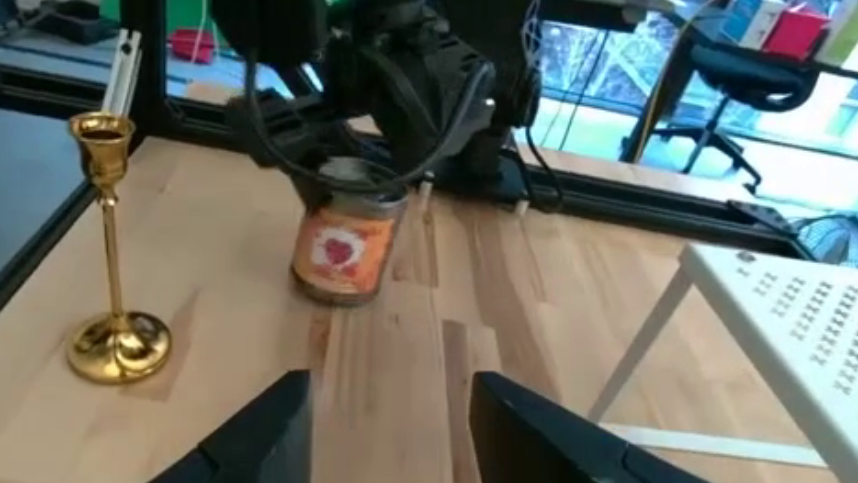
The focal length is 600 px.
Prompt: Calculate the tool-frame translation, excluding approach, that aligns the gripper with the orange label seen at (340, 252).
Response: left: 1.5 centimetres / down: 7.3 centimetres

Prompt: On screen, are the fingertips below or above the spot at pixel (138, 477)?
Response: above

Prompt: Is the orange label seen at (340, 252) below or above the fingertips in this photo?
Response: above

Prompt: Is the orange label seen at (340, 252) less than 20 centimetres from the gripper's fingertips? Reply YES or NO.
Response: NO

